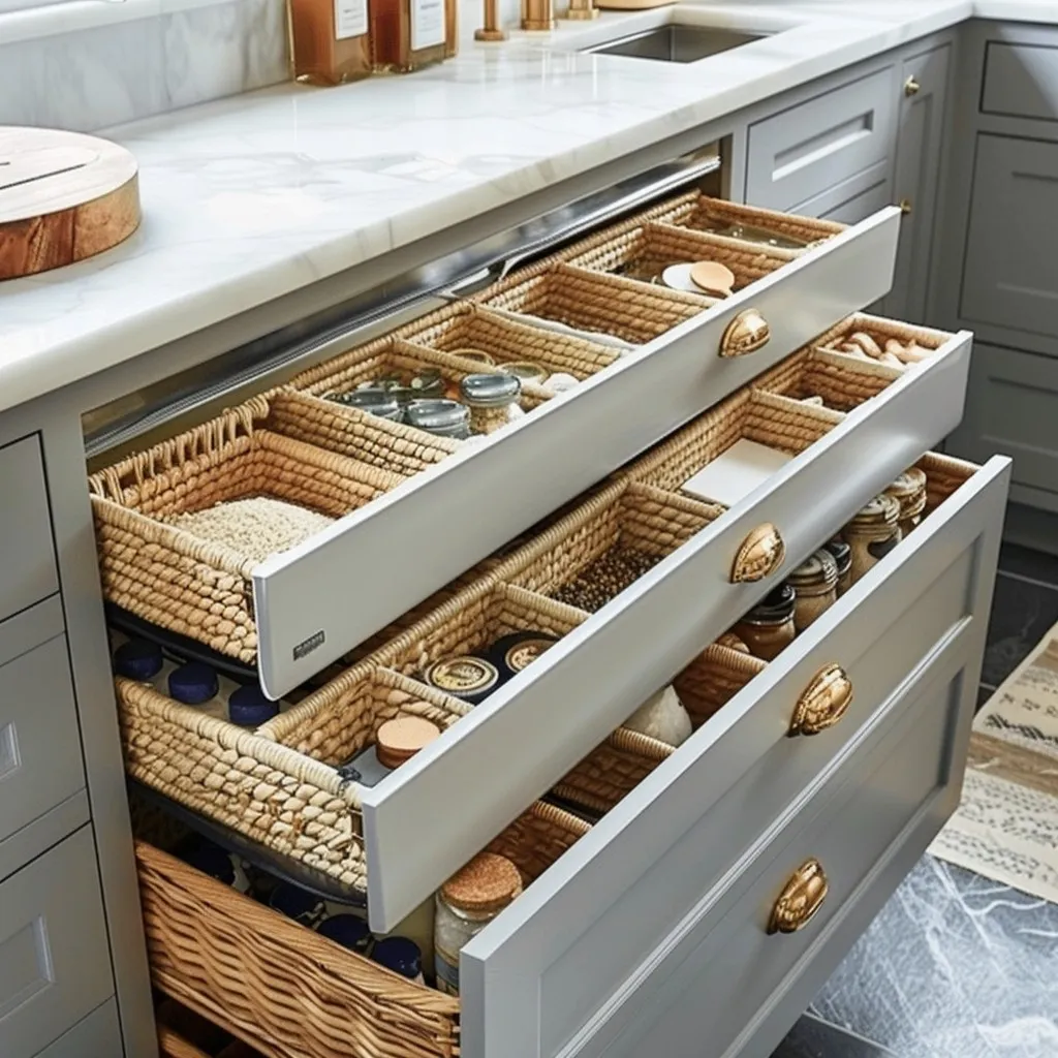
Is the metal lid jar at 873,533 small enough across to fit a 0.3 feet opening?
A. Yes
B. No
A.
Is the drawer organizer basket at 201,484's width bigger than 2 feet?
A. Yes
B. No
B.
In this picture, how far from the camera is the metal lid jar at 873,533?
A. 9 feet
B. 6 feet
A.
